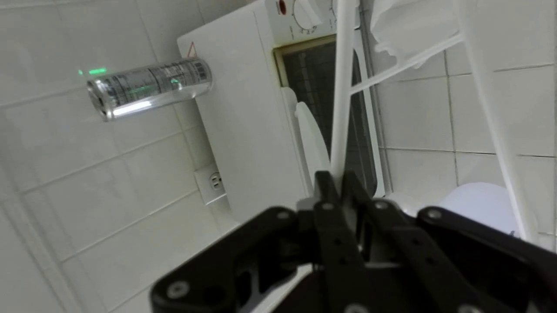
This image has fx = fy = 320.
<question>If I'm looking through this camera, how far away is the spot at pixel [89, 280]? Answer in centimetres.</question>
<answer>It's about 49.6 cm away.</answer>
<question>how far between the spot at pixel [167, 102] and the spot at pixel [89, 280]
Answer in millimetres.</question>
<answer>Straight line: 305 mm.</answer>
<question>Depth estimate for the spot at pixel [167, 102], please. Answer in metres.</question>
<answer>Approximately 0.450 m.</answer>
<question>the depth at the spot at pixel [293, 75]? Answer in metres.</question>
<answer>Somewhere near 0.402 m.</answer>
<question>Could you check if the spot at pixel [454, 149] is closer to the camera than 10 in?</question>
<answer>Nope.</answer>
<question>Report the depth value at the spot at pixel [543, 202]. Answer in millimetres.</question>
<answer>409 mm, roughly.</answer>
